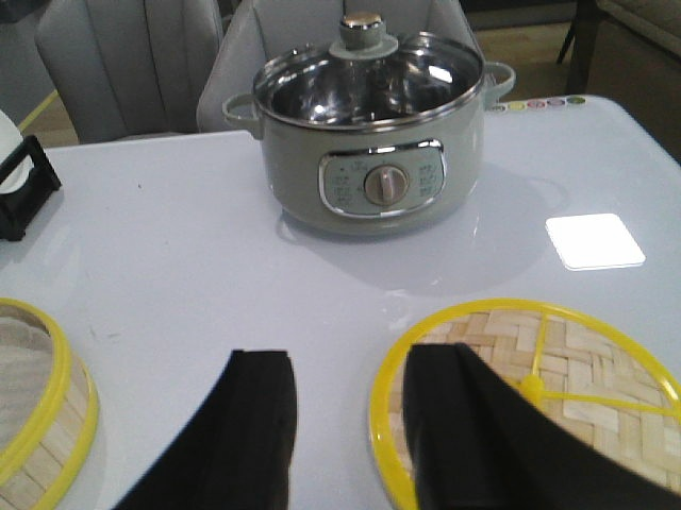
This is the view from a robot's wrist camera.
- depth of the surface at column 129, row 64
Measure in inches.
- The surface at column 129, row 64 sits about 54.9 in away.
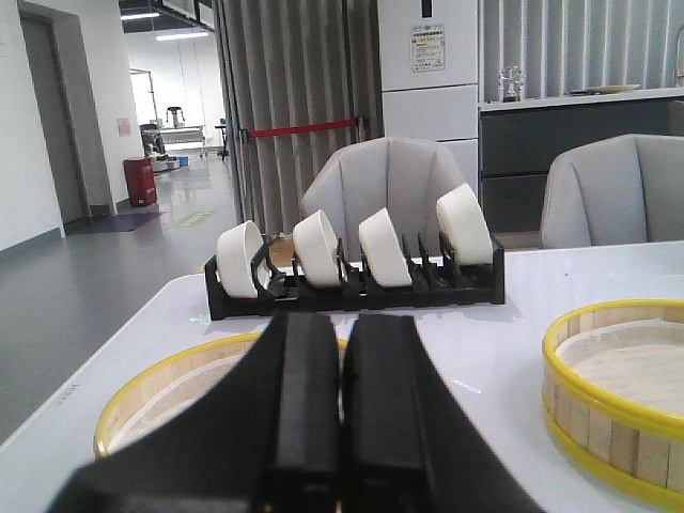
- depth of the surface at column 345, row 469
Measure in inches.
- The surface at column 345, row 469 sits about 2.9 in away.
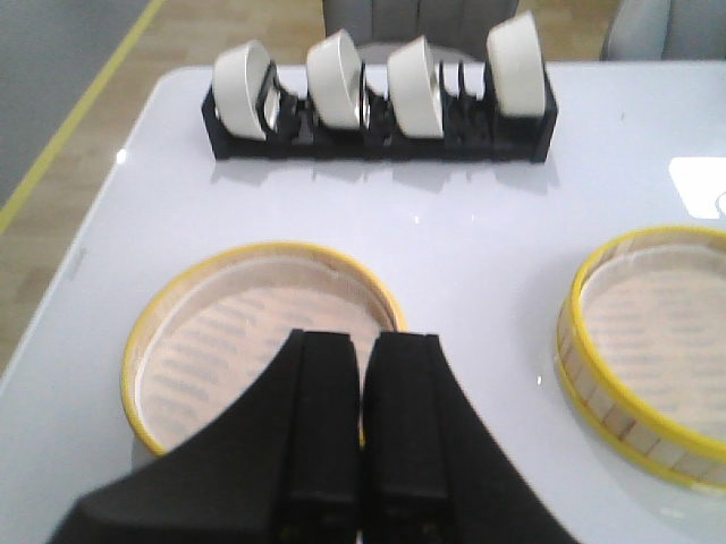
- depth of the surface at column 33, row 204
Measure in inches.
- The surface at column 33, row 204 sits about 72.4 in away.
